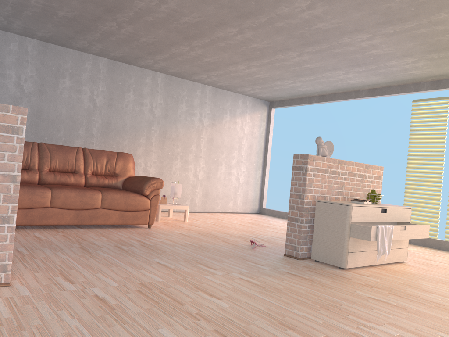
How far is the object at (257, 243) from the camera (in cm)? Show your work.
Endpoints: (250, 238), (264, 246)
Physical size ≈ 18.5 cm
Size in pixels = sqrt((264 - 250)^2 + (246 - 238)^2) = 16 px
Focal length ≈ 390 px
Distance = focal length * physical size / size in pixels = 390 * 18.5 / 16 = 450.9 cm
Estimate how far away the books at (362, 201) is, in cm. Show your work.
Endpoints: (351, 200), (372, 202)
Physical size ≈ 21.6 cm
Size in pixels = sqrt((372 - 351)^2 + (202 - 200)^2) = 21 px
Distance = focal length * physical size / size in pixels = 390 * 21.6 / 21 = 401.1 cm
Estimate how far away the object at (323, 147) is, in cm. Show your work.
Endpoints: (320, 136), (320, 156)
Physical size ≈ 20.9 cm
Size in pixels = 156 - 136 = 20 px
Distance = focal length * physical size / size in pixels = 390 * 20.9 / 20 = 407.5 cm
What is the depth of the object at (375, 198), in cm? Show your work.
Endpoints: (366, 197), (381, 199)
Physical size ≈ 16.7 cm
Size in pixels = sqrt((381 - 366)^2 + (199 - 197)^2) = 15 px
Distance = focal length * physical size / size in pixels = 390 * 16.7 / 15 = 434.2 cm
